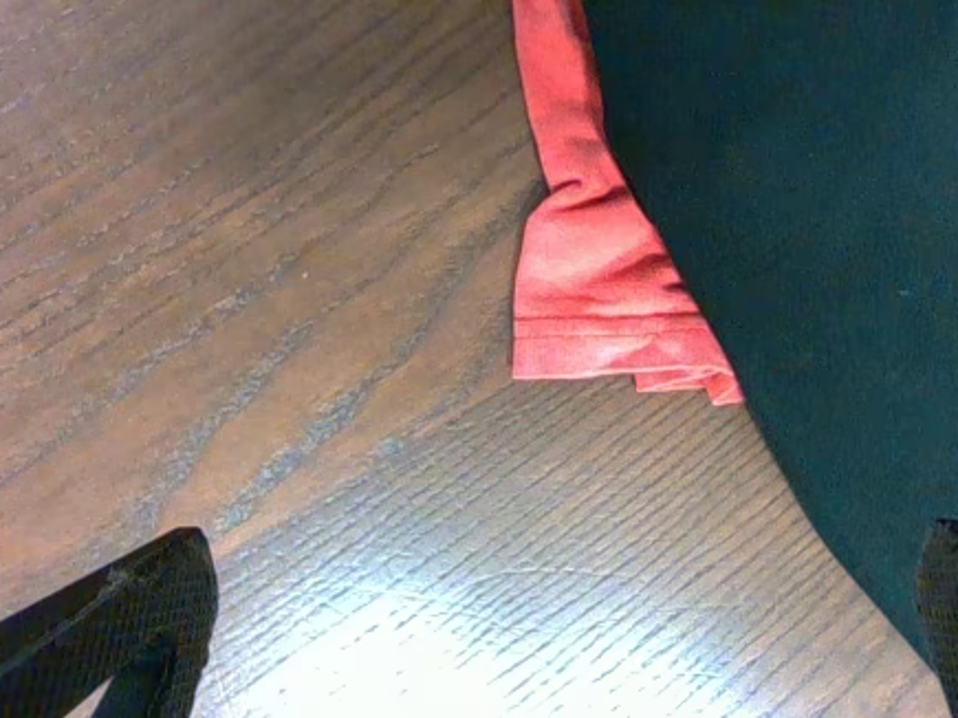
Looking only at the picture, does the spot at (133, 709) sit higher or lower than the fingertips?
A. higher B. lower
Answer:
B
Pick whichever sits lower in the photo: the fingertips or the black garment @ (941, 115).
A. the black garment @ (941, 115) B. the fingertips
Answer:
B
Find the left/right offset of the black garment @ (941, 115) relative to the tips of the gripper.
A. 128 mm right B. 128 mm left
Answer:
A
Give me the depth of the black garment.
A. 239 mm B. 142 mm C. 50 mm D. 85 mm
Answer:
A
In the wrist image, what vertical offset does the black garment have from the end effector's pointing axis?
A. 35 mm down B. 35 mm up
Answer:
B
